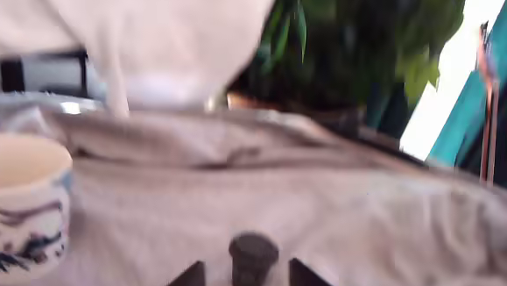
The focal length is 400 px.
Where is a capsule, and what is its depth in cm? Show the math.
Pixel: (252, 260)
Endpoints: (232, 264), (275, 264)
Span in the image = 275 - 232 = 43 px
Real span ≈ 3.0 cm
Distance from the camera = focal length · real span / span in the image = 400 · 3.0 / 43 = 27.9 cm
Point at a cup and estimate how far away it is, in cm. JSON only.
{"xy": [12, 202], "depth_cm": 23.1}
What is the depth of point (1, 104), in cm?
39.9
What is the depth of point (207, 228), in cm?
34.8
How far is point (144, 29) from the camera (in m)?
0.40
